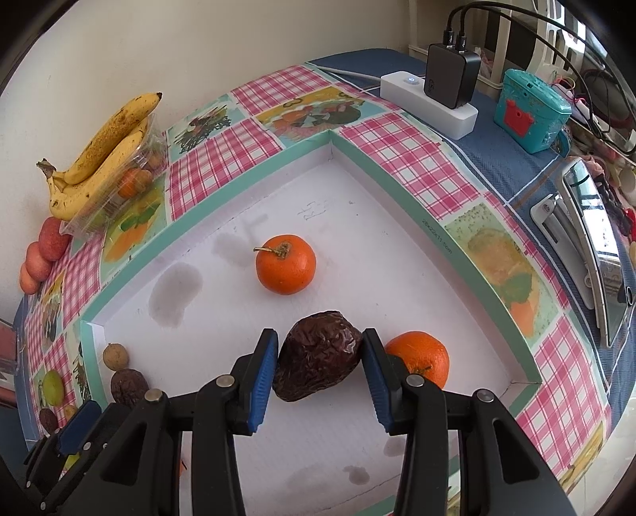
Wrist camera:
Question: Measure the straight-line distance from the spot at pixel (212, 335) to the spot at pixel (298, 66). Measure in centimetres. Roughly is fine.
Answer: Roughly 41 cm in a straight line.

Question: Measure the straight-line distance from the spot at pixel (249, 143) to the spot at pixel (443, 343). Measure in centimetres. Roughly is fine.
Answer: Roughly 25 cm in a straight line.

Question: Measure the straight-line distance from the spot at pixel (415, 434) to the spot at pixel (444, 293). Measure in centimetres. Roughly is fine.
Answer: Roughly 11 cm in a straight line.

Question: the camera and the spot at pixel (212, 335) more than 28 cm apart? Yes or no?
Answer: No

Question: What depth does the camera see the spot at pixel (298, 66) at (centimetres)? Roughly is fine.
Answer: About 29 cm from the camera.

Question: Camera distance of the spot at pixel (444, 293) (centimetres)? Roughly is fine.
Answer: The camera is 14 cm from the spot at pixel (444, 293).

